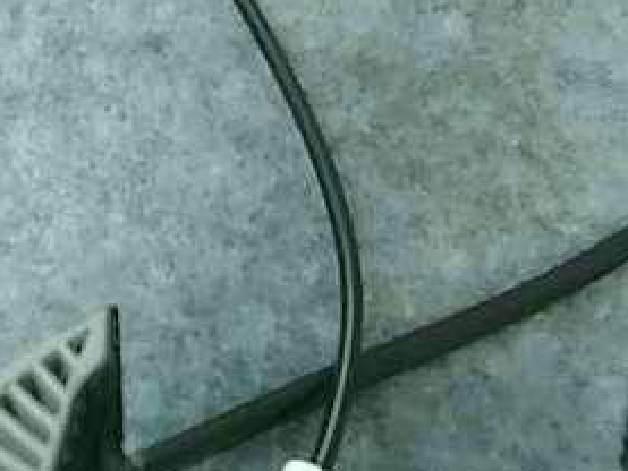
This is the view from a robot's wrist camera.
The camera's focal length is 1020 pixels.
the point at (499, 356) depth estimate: 0.18 m
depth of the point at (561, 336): 0.18 m
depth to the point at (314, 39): 0.19 m
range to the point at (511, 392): 0.18 m
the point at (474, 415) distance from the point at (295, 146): 0.06 m
